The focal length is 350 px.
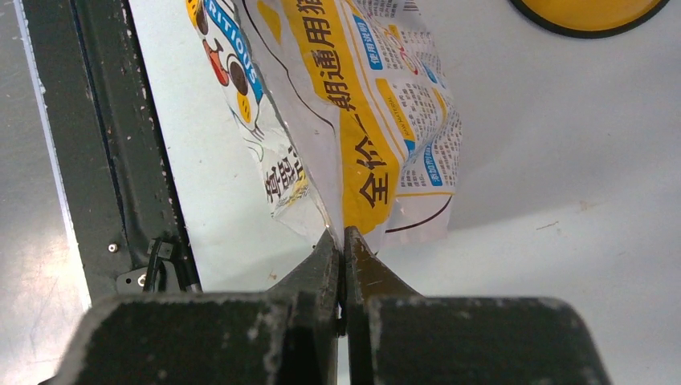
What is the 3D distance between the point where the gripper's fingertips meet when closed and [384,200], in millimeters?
27

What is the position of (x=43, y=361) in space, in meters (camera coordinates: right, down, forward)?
(-0.337, 0.190, 0.386)

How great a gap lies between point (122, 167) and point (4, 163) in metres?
0.146

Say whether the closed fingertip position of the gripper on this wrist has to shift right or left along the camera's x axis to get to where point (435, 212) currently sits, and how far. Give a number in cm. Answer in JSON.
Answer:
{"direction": "right", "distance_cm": 5.7}

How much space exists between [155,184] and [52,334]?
20.6cm

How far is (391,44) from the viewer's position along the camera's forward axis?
0.686ft

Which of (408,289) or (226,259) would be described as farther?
(226,259)

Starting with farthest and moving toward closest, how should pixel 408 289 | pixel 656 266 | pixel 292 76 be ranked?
pixel 656 266 > pixel 292 76 > pixel 408 289

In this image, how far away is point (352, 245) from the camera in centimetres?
11.7

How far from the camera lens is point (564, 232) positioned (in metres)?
0.374

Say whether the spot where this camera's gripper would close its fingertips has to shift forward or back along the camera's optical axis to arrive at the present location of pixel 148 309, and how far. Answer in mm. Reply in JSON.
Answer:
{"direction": "back", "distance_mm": 115}

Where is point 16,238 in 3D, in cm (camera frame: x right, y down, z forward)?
(-38.1, 5.3, 39.8)

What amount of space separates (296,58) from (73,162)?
0.388m

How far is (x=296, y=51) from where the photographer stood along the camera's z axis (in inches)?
5.96

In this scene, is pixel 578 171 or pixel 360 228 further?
pixel 578 171

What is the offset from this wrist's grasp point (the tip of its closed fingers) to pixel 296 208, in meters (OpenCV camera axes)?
(-0.024, -0.010, 0.036)

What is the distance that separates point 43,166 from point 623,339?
680 mm

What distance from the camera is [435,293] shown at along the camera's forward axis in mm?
375

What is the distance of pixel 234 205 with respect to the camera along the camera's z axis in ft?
1.284

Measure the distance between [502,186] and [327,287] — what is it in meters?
0.347

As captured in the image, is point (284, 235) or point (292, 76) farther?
point (284, 235)

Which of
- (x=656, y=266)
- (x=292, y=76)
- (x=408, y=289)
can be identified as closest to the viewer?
(x=408, y=289)

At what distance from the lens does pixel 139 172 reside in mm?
397

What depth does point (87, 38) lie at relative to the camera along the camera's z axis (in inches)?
16.28

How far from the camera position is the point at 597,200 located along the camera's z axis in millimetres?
375

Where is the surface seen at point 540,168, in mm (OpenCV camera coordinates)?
(219, -28, 380)

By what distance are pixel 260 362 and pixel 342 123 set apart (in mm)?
130
